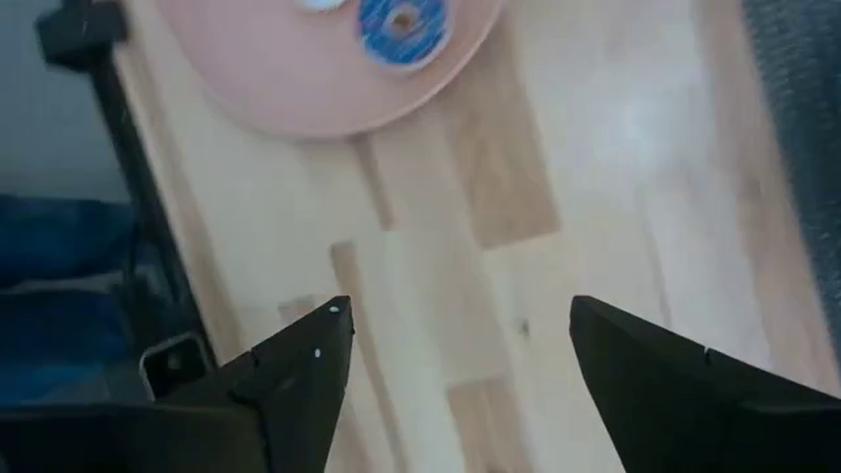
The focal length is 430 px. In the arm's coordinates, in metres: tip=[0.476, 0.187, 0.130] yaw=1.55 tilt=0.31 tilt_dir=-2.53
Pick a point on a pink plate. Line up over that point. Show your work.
Pink plate: pixel (293, 78)
Where the gripper would land: (485, 246)
Offset right in the image: about -0.109 m
Offset up in the image: about 0.094 m
Image right, in the arm's axes = (cos(yaw), sin(yaw)) = (cos(1.55), sin(1.55)) = (0.021, 1.000)
Image up, in the arm's axes = (-sin(yaw), cos(yaw)) = (-1.000, 0.021)
Move = offset right * image right + offset up * image up = -0.109 * (0.021, 1.000) + 0.094 * (-1.000, 0.021) = (-0.096, -0.107) m
Goal = tip + move = (0.476, 0.187) + (-0.096, -0.107) = (0.380, 0.080) m
Distance to move = sqrt((-0.096)^2 + (-0.107)^2) = 0.144 m
Lined up before the move (within 0.02 m)? 0.144 >= 0.02, so no
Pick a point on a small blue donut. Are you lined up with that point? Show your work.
Small blue donut: pixel (404, 25)
Where the gripper would land: (485, 246)
Offset right in the image: about -0.043 m
Offset up in the image: about 0.114 m
Image right, in the arm's axes = (cos(yaw), sin(yaw)) = (cos(1.55), sin(1.55)) = (0.021, 1.000)
Image up, in the arm's axes = (-sin(yaw), cos(yaw)) = (-1.000, 0.021)
Move = offset right * image right + offset up * image up = -0.043 * (0.021, 1.000) + 0.114 * (-1.000, 0.021) = (-0.115, -0.041) m
Goal = tip + move = (0.476, 0.187) + (-0.115, -0.041) = (0.361, 0.146) m
Distance to move = sqrt((-0.115)^2 + (-0.041)^2) = 0.122 m
Lined up (within 0.02 m)? 0.122 >= 0.02, so no
